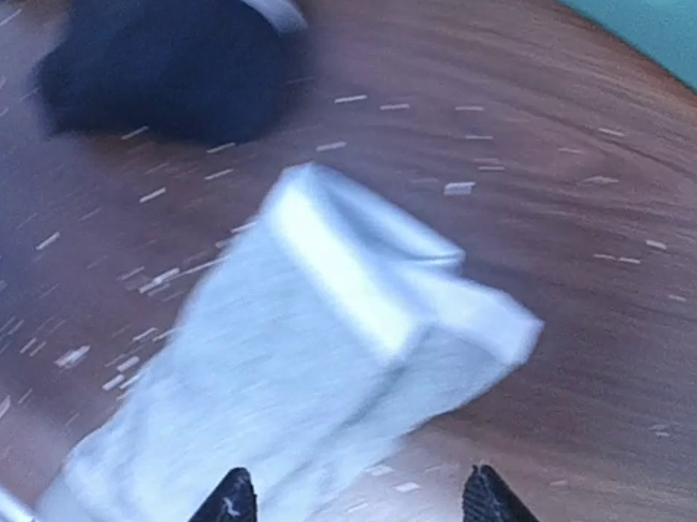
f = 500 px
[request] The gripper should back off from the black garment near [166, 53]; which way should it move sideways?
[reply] right
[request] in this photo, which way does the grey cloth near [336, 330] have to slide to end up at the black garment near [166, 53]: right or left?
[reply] left
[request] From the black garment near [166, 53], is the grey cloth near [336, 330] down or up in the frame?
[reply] down
